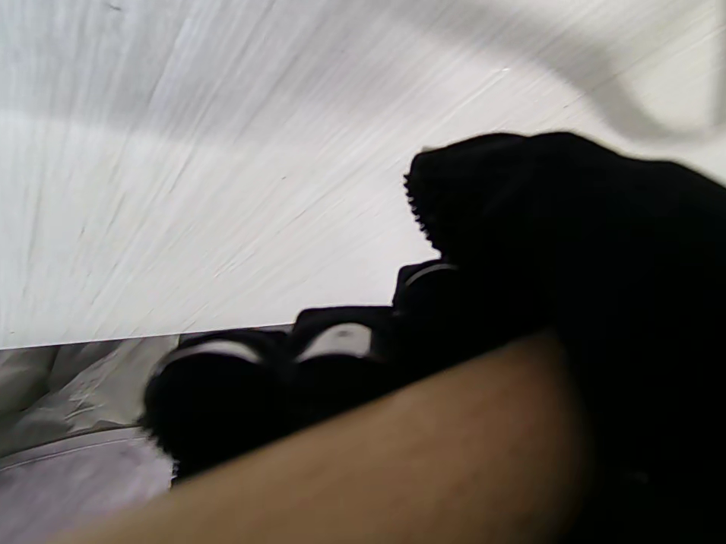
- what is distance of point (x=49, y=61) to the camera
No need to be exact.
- It's roughly 0.12 m from the lens.
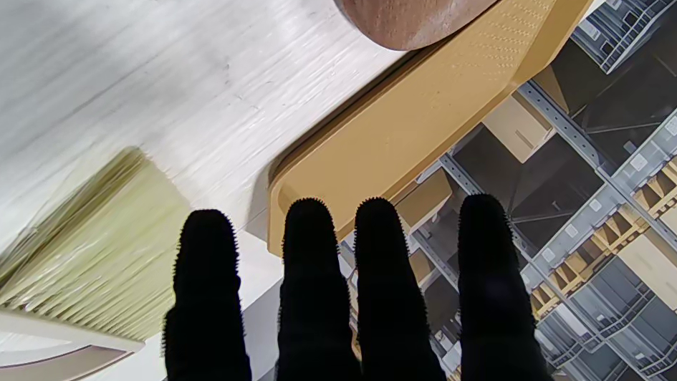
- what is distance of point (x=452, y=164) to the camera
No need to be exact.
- It's roughly 0.61 m from the lens.
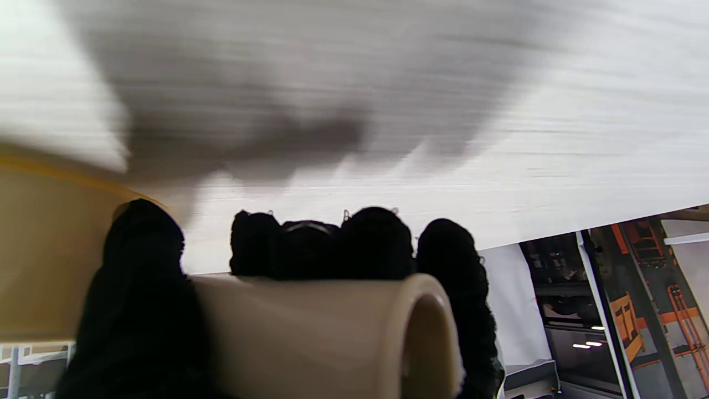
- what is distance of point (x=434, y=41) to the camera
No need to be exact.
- It's roughly 0.06 m from the lens.
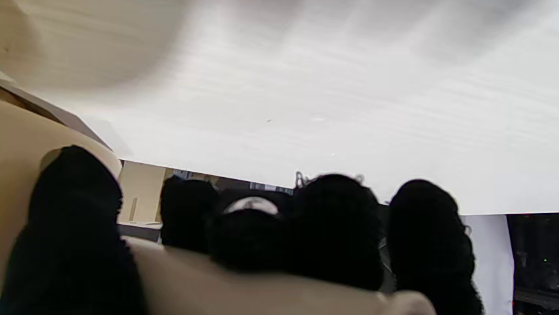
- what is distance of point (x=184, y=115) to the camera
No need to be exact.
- It's roughly 0.29 m from the lens.
